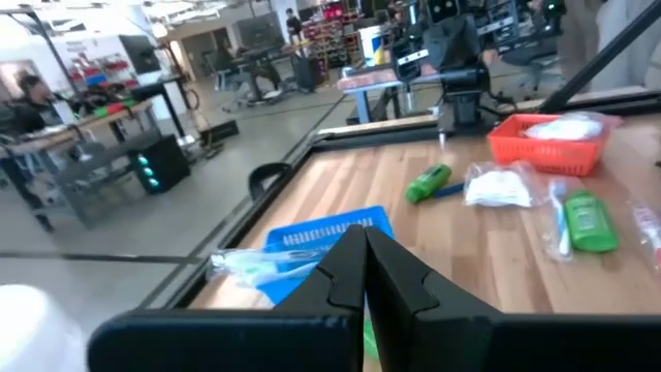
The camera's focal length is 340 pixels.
Operator: Measure the width of the green bottle at (593, 234) from the image. Measure in centimeters. Number only.
Robot: 4.3
Operator: Give me the depth of the toothbrush at (556, 187). Measure in centimeters. Number only.
Robot: 46.3
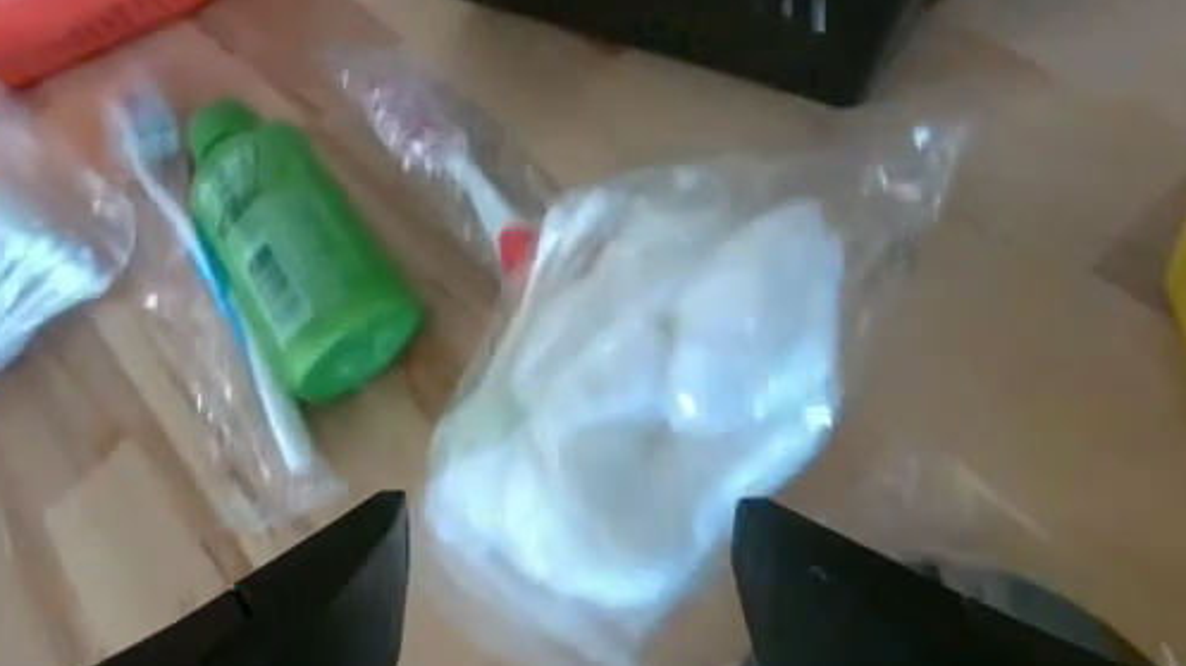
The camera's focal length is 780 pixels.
Operator: Give me the depth of the green bottle at (323, 297). Measure in centimeters. Number only.
Robot: 19.0
